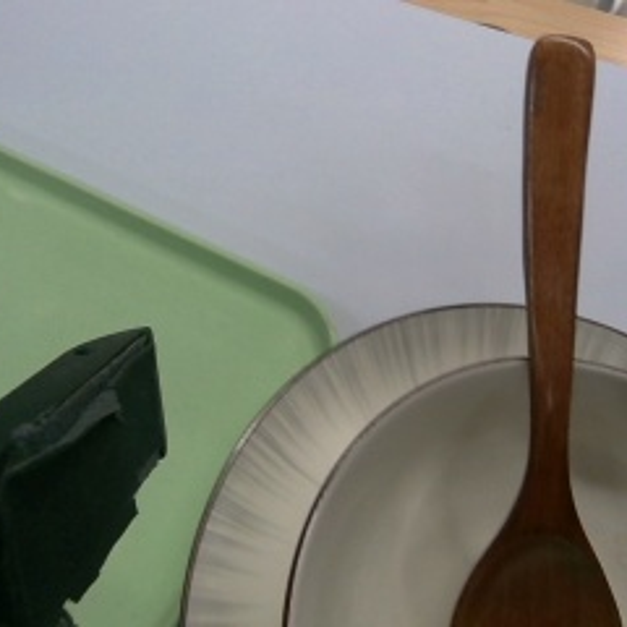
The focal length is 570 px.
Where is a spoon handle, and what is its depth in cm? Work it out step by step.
Pixel: (560, 64)
Opposite edges: (537, 500), (562, 41)
Apparent span = √((562 − 537)² + (500 − 41)²) = 460 px
Real span ≈ 10.9 cm
Distance from the camera = focal length × real span / apparent span = 570 × 10.9 / 460 = 13.5 cm
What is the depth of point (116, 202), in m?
0.248
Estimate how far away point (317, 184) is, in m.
0.276
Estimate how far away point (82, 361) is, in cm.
7.6
